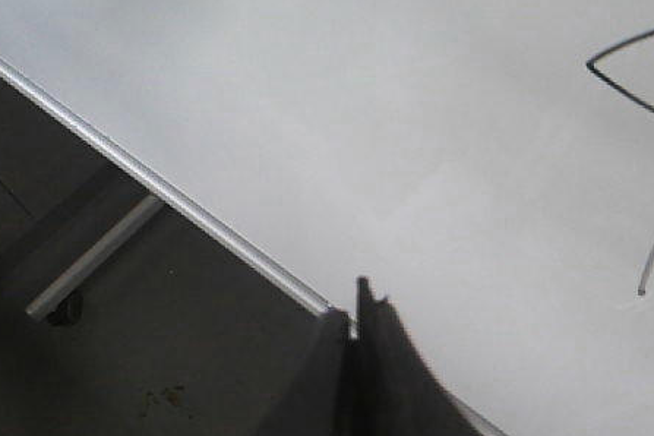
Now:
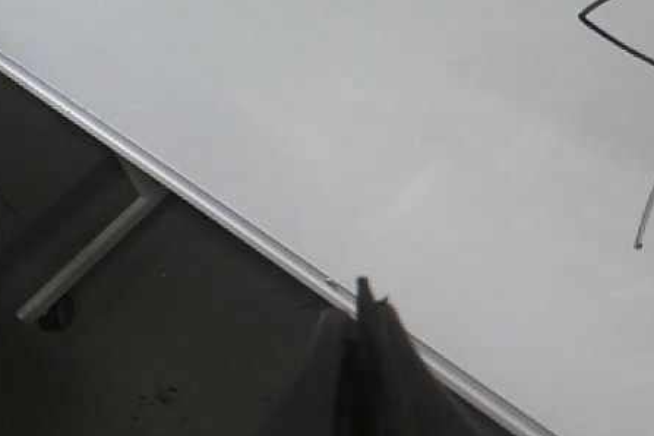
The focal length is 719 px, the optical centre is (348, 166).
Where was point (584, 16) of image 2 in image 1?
[592, 65]
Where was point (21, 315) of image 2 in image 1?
[30, 311]
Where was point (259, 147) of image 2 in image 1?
[265, 172]
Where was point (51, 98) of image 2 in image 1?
[60, 113]
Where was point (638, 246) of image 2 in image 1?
[642, 292]
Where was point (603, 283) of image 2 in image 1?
[606, 327]
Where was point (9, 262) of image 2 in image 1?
[19, 258]
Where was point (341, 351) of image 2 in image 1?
on the gripper
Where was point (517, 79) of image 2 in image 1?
[523, 123]
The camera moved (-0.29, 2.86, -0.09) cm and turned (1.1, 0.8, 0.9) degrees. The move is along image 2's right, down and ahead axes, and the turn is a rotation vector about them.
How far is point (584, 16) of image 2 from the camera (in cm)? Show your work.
In image 1: (592, 65)
Lens distortion: small
Corrected for the turn = (592, 65) rotated by (-1.1, -0.8, -0.9) degrees = (579, 76)
Disparity in y = 76 − 16 = 60 px
Pixels from centre = 76 − 166 = -90 px
Depth = (focal length × move down − pixels from centre × move ahead) ÷ disparity = (719 × 2.86 − (-90) × (-0.09)) ÷ 60 = (2056.34 − 8.1) ÷ 60 = 2048.24 ÷ 60 = 34.1 cm
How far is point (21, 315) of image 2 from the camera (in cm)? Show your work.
In image 1: (30, 311)
Lens distortion: small
Corrected for the turn = (30, 311) rotated by (-1.1, -0.8, -0.9) degrees = (19, 332)
Disparity in y = 332 − 315 = 17 px
Pixels from centre = 332 − 166 = 166 px
Depth = (focal length × move down − pixels from centre × move ahead) ÷ disparity = (719 × 2.86 − 166 × (-0.09)) ÷ 17 = (2056.34 − (-14.94)) ÷ 17 = 2071.28 ÷ 17 = 121.8 cm
